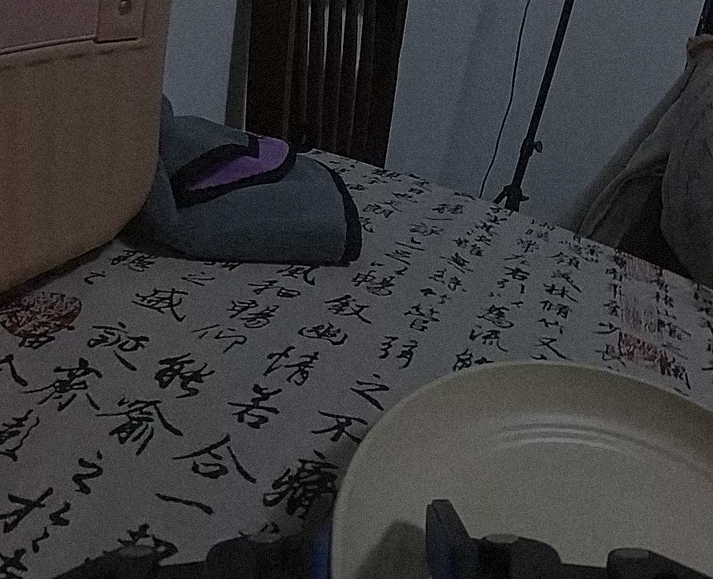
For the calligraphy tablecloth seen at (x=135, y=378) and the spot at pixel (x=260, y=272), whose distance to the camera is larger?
the spot at pixel (x=260, y=272)

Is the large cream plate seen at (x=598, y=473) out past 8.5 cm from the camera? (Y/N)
Y

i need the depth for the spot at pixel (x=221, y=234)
about 30.6 cm

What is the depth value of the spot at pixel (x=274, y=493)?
about 17.8 cm

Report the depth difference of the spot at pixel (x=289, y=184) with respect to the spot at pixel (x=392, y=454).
about 20.2 cm

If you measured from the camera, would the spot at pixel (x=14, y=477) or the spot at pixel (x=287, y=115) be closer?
the spot at pixel (x=14, y=477)

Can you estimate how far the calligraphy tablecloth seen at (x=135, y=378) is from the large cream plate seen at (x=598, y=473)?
about 17.7 cm

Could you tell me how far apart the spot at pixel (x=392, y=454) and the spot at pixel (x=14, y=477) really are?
about 12.0 cm

